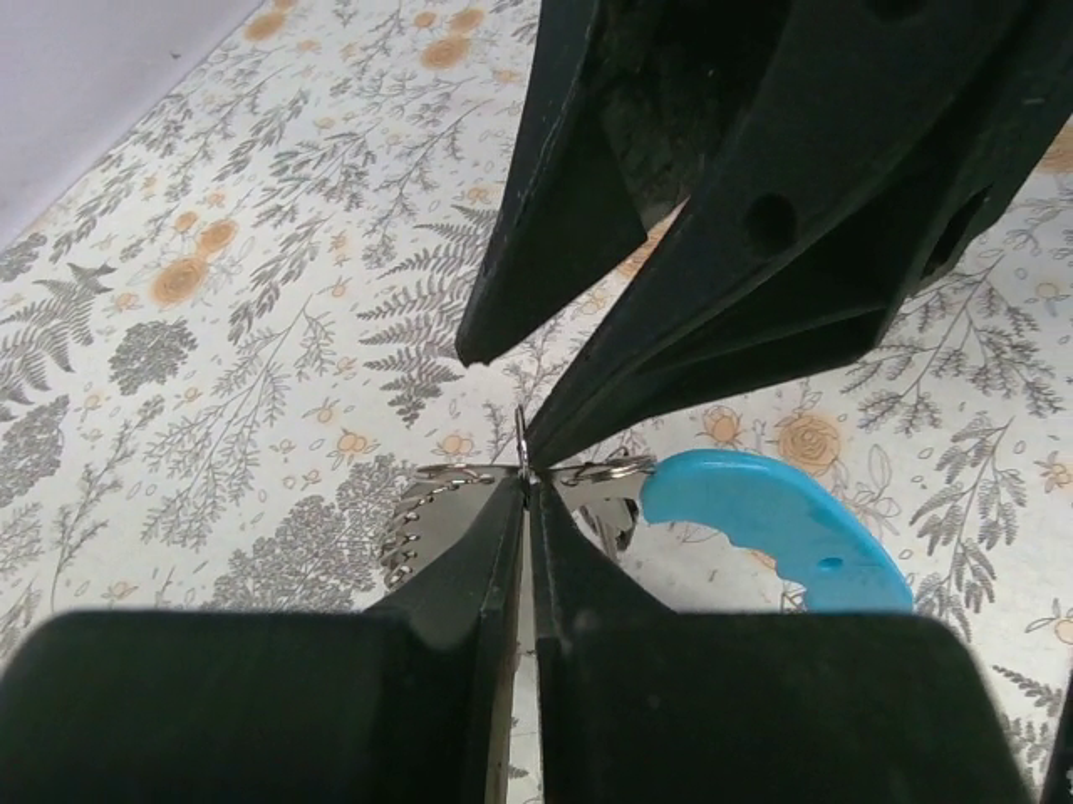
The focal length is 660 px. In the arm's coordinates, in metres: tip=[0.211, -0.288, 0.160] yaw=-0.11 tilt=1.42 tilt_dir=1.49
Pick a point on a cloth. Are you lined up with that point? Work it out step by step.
Cloth: pixel (232, 376)
Where the gripper would land if lowered vertically: (597, 632)
Offset right in the image ≈ -0.212 m
Offset up in the image ≈ 0.156 m
Image right, in the arm's axes = (cos(yaw), sin(yaw)) = (cos(-0.11), sin(-0.11)) = (0.994, -0.110)
Image up, in the arm's axes = (-sin(yaw), cos(yaw)) = (0.110, 0.994)
Move = offset right * image right + offset up * image up = -0.212 * (0.994, -0.110) + 0.156 * (0.110, 0.994) = (-0.194, 0.178) m
New position = tip + move = (0.211, -0.288) + (-0.194, 0.178) = (0.017, -0.110) m
Length of the move = sqrt((-0.194)^2 + 0.178^2) = 0.263 m
Lined up (within 0.02 m)? 0.263 >= 0.02, so no
